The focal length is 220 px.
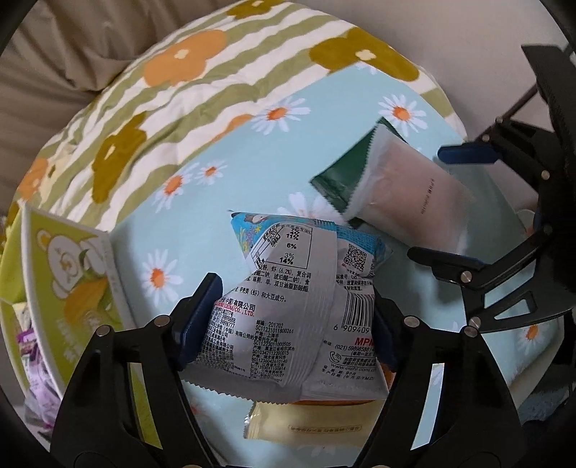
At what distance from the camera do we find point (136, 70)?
19.75 inches

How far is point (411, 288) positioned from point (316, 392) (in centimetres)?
11.3

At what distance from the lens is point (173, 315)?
75 millimetres

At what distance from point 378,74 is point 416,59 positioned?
541 millimetres

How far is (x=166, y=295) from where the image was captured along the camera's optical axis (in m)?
0.168

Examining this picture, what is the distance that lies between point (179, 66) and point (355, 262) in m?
0.709

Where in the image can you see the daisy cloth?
(202, 230)

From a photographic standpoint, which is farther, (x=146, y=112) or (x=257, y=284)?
(x=146, y=112)

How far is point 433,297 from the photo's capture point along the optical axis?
0.456 feet

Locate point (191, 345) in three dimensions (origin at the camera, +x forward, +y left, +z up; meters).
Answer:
(0.069, 0.036, -0.047)

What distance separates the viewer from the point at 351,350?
0.078m

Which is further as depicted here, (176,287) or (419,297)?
(176,287)

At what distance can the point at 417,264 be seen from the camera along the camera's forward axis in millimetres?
148

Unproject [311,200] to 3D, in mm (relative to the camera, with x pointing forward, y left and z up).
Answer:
(173, -19, 16)

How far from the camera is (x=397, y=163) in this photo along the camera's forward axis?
0.440ft

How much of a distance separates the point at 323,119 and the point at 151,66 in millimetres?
695

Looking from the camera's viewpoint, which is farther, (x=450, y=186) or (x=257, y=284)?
(x=450, y=186)

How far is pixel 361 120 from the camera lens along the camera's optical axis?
0.611 feet
